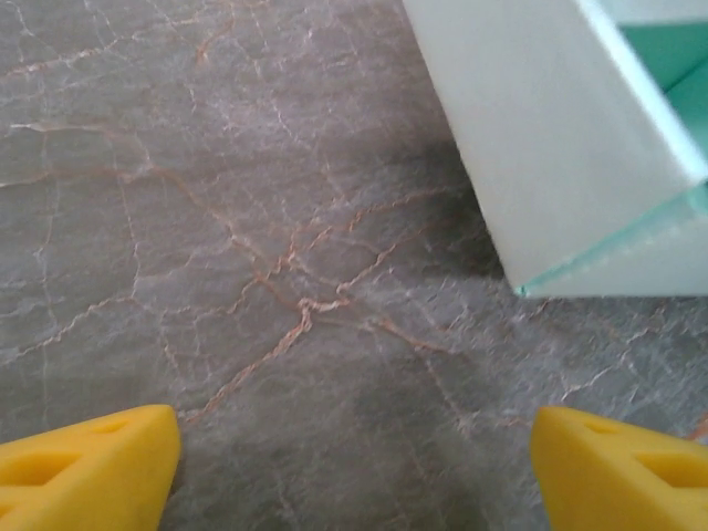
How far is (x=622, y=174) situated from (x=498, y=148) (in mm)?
31

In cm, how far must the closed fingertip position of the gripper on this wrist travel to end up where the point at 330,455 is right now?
1.9

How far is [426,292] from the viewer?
134 millimetres

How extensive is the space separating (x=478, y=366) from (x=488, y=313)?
18mm

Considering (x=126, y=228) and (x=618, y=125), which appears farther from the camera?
(x=126, y=228)

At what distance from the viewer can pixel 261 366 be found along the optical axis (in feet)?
0.373

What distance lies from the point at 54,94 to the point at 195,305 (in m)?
0.087

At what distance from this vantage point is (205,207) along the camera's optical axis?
0.131 m

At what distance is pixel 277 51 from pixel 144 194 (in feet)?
0.267

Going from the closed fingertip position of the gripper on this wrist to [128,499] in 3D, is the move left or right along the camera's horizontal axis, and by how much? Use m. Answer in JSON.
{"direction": "left", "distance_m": 0.040}

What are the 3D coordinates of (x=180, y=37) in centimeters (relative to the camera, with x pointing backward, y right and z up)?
(-16.1, -6.3, 8.6)

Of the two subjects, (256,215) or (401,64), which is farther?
(401,64)

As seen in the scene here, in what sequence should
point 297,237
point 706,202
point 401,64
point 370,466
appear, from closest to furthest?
point 706,202, point 370,466, point 297,237, point 401,64

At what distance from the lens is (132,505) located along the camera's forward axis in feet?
0.253

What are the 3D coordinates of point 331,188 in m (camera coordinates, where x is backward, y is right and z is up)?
(-0.145, -0.006, 0.026)

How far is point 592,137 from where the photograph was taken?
0.078 meters

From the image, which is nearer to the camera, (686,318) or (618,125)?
(618,125)

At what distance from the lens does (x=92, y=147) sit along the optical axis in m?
0.132

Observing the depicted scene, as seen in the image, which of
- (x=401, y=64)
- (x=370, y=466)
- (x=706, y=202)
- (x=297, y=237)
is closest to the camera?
(x=706, y=202)

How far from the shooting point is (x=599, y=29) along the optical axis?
0.077 meters

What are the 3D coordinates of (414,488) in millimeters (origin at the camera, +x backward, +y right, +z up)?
(-108, 16, -55)

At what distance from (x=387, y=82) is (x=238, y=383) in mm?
130

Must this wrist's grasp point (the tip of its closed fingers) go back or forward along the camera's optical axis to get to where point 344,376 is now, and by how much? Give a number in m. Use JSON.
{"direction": "forward", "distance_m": 0.024}

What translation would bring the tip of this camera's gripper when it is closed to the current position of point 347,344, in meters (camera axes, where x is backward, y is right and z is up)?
(-0.028, -0.001, 0.013)

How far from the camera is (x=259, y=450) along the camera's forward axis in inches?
4.11

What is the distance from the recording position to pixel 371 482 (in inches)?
4.19
